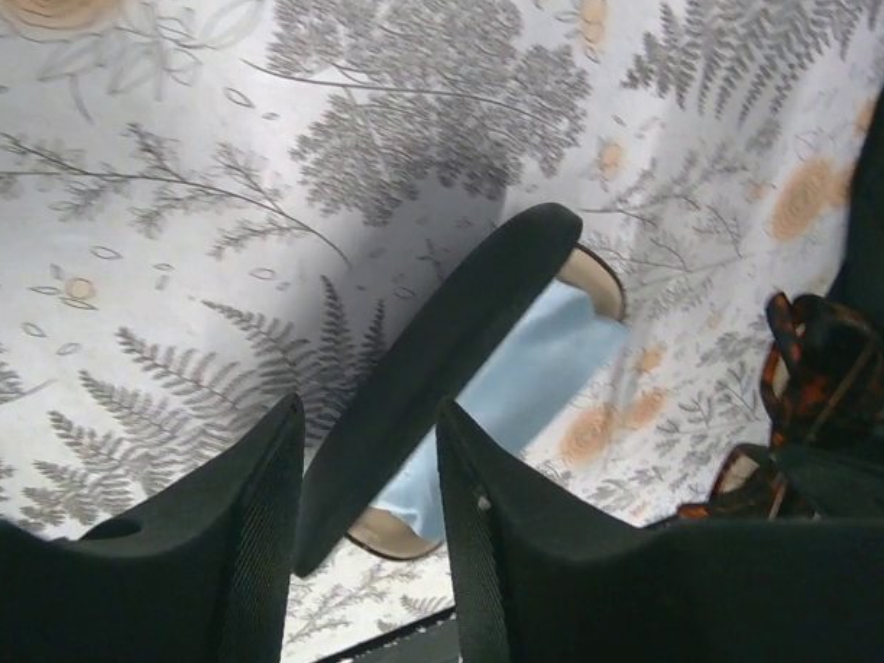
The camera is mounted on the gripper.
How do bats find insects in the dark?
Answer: Many bats make high-pitched calls and listen for the echoes.
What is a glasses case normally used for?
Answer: Storing and protecting glasses
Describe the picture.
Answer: A gripper is over an open black case with a light blue cloth inside, on a pale fabric printed with grey ferns and leaves, with a dark orange-and-black mottled object at the right.
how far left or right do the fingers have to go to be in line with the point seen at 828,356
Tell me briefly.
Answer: For the point seen at 828,356: 17.0cm to the right.
